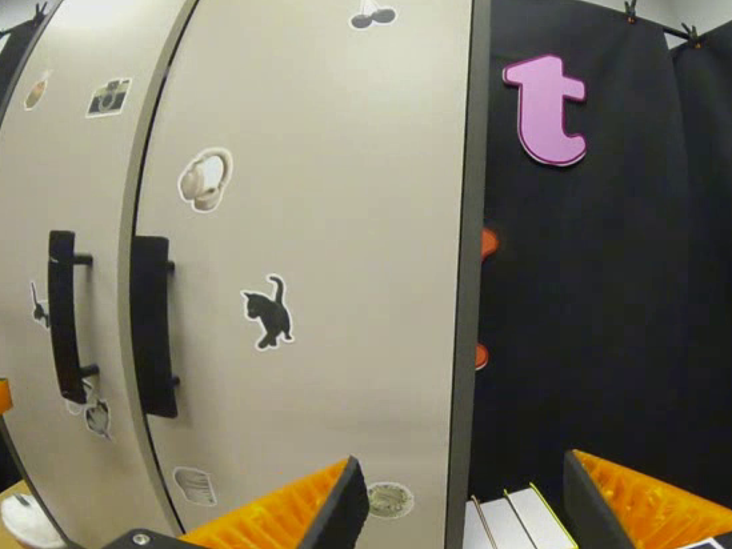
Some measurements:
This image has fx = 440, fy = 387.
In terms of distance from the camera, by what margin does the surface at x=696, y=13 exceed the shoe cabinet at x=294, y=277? 682 mm
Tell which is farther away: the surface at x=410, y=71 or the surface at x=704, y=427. the surface at x=704, y=427
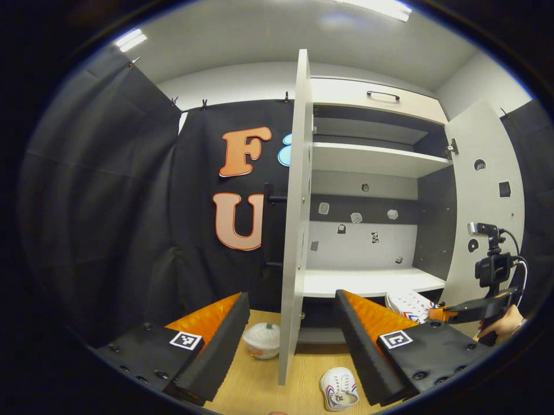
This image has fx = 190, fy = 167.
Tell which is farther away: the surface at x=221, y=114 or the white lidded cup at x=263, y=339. the surface at x=221, y=114
